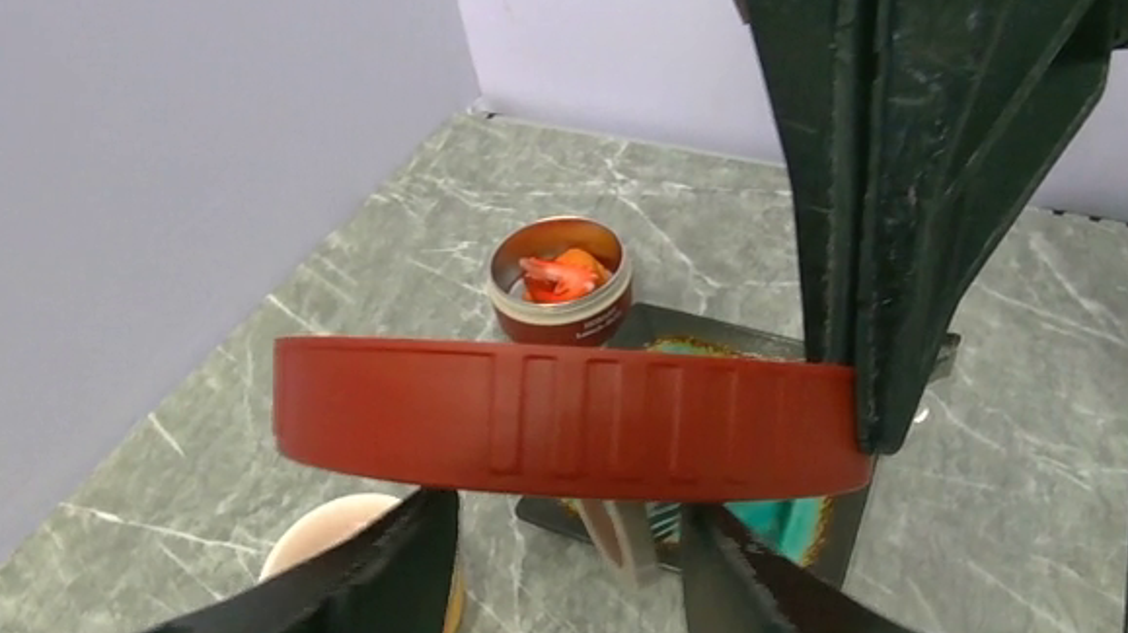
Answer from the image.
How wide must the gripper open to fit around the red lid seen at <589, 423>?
1.9 cm
